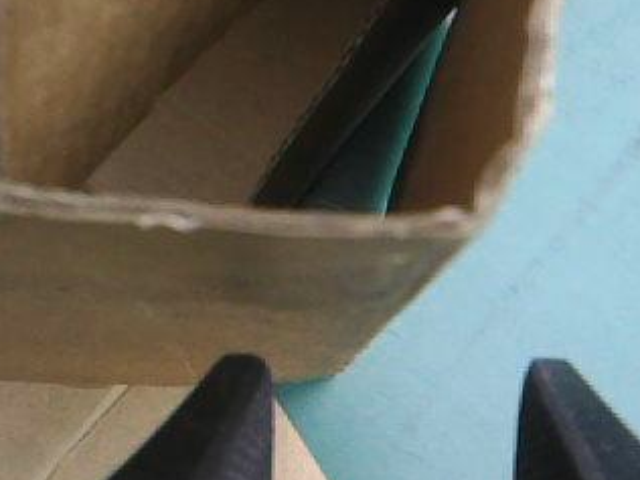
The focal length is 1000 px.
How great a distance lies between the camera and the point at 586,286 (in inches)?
10.24

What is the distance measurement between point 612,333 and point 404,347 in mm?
55

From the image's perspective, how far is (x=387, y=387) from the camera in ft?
0.817

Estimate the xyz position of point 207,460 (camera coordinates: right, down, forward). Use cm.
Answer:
(-1.0, 2.0, 9.4)

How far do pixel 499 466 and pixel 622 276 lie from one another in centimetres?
6.0

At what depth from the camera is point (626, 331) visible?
0.259 m

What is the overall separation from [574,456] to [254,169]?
169 mm

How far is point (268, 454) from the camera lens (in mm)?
117

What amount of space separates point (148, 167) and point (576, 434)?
0.171m

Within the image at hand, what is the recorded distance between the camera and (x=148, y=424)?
235 millimetres

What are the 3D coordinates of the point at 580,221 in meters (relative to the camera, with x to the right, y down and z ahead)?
(0.069, -0.005, 0.263)

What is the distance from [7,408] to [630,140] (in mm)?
171

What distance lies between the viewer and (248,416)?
4.07 inches

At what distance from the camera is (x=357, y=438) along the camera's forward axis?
0.246m

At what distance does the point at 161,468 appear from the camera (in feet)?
0.305

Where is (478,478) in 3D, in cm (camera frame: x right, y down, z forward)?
(3.9, 5.8, 24.7)

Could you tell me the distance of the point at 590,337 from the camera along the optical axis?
25.8 cm

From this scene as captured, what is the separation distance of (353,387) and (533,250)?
60mm
